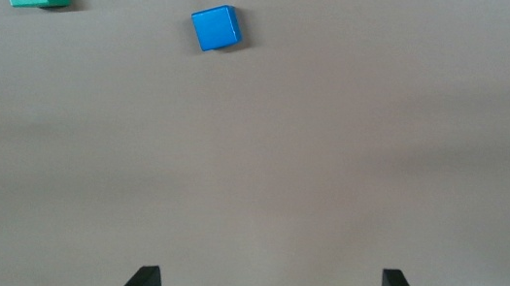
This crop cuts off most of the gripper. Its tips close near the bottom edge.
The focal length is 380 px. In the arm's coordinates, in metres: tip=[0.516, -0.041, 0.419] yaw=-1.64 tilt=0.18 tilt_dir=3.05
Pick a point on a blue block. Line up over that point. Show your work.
Blue block: at (217, 27)
Spot straight below the gripper: (291, 98)
Gap right in the image ~ -0.094 m
Gap up in the image ~ 0.104 m
Image right, in the arm's axes = (cos(yaw), sin(yaw)) = (cos(-1.64), sin(-1.64)) = (-0.069, -0.998)
Image up, in the arm's axes = (-sin(yaw), cos(yaw)) = (0.998, -0.069)
Move = gap right * image right + gap up * image up = -0.094 * (-0.069, -0.998) + 0.104 * (0.998, -0.069) = (0.110, 0.087) m
Target = tip + move = (0.516, -0.041) + (0.110, 0.087) = (0.626, 0.046) m
Distance to move = sqrt(0.110**2 + 0.087**2) = 0.140 m
Already lined up (within 0.02 m)? 0.140 >= 0.02, so no
